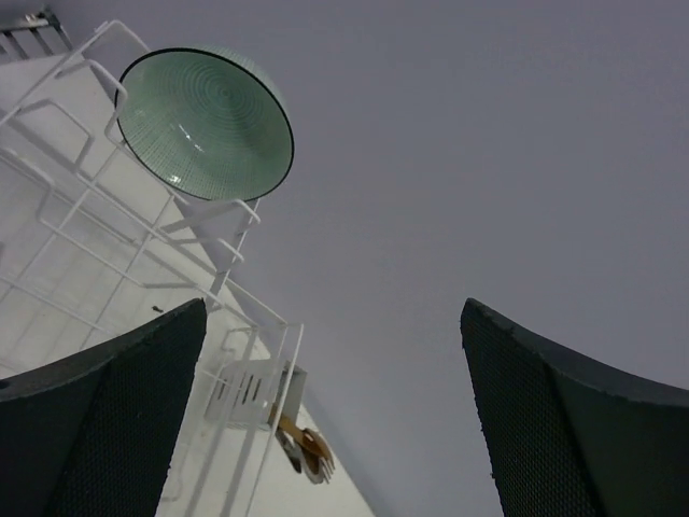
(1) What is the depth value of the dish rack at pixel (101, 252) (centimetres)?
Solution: Depth: 46.9 centimetres.
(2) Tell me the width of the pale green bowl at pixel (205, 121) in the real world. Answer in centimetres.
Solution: Close to 10.1 centimetres.
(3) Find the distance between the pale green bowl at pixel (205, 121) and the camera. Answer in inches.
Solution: Maybe 10.3 inches.
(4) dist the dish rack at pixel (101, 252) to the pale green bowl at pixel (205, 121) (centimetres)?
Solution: Just about 29.1 centimetres.
